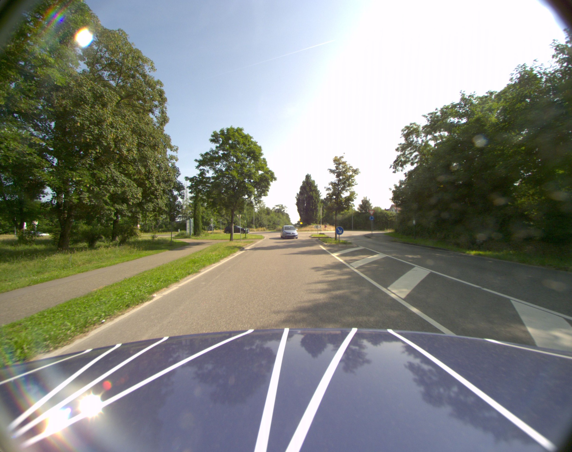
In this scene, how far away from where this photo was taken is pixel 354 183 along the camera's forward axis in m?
15.5

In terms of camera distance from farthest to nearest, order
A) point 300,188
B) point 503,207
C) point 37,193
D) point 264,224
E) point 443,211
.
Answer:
point 264,224 > point 300,188 > point 443,211 > point 503,207 > point 37,193

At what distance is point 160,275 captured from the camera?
691 cm

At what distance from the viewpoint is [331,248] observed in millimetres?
13519

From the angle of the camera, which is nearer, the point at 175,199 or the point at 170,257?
the point at 170,257

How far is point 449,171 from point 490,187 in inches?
184

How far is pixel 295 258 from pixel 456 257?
831cm

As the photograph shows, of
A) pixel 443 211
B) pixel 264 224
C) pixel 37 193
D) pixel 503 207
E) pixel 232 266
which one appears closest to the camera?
pixel 232 266

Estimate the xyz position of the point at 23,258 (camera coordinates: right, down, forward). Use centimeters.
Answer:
(-1342, 156, 1022)

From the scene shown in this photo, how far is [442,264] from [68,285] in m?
13.4

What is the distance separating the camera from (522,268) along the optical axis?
7.72 meters

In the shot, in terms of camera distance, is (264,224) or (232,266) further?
(264,224)

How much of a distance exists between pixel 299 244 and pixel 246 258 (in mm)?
7191

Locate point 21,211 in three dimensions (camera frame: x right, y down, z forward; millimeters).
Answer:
(-26469, -1685, 20028)

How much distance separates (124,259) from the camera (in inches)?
431

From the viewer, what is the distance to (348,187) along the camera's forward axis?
15606 mm

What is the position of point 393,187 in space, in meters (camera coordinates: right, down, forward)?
(15.87, -6.12, 30.10)

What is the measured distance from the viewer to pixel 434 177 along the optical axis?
50.4 feet

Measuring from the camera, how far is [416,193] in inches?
629

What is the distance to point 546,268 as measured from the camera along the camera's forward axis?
7132 mm

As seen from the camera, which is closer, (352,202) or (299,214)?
(352,202)

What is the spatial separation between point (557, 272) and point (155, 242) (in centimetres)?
2387

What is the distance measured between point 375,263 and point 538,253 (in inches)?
355
